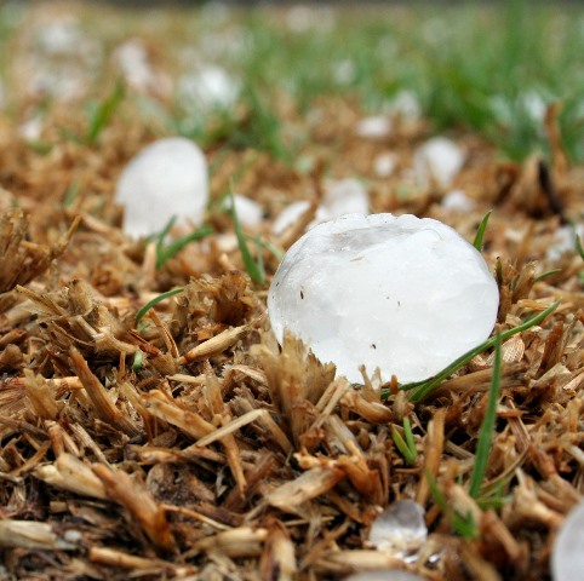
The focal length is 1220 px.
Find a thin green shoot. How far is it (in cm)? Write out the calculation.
Location: (468, 357)
Edge pixels: (383, 398), (560, 301)
Span in pixels = √((560 - 383)² + (398 - 301)²) = 202 px
True span ≈ 3.5 cm
Distance = focal length × true span / span in pixels = 1220 × 3.5 / 202 = 21.1 cm
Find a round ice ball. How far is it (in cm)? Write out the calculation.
Location: (384, 294)
Edge pixels: (270, 287), (498, 301)
Span in pixels = √((498 - 270)² + (301 - 287)²) = 228 px
True span ≈ 4.0 cm
Distance = focal length × true span / span in pixels = 1220 × 4.0 / 228 = 21.4 cm
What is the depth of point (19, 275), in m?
0.258
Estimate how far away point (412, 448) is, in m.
0.205
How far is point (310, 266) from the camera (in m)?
0.215
